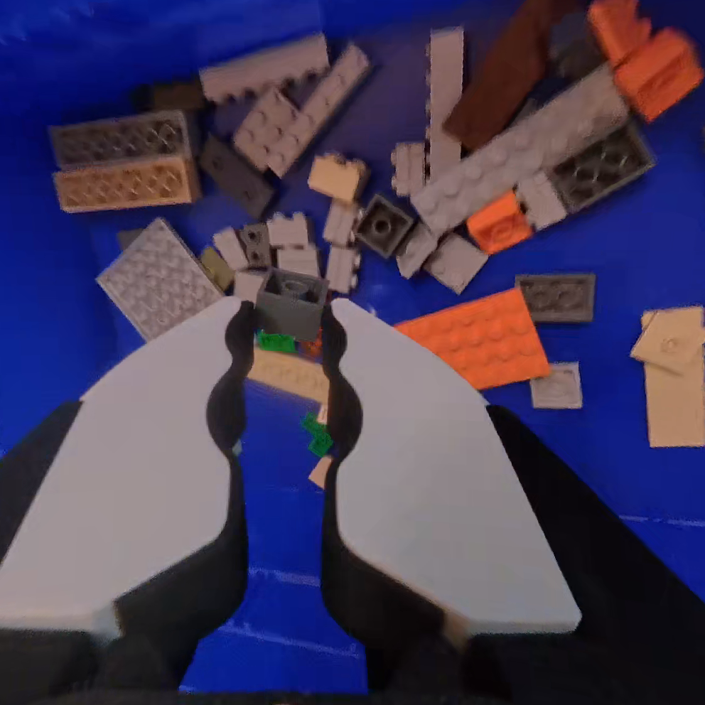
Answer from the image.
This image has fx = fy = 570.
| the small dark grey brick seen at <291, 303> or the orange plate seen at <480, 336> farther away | The orange plate |
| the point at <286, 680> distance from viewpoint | 186 mm |
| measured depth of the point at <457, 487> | 82 mm |
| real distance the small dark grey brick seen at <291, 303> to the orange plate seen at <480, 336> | 97 mm |
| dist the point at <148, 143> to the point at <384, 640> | 200 mm |
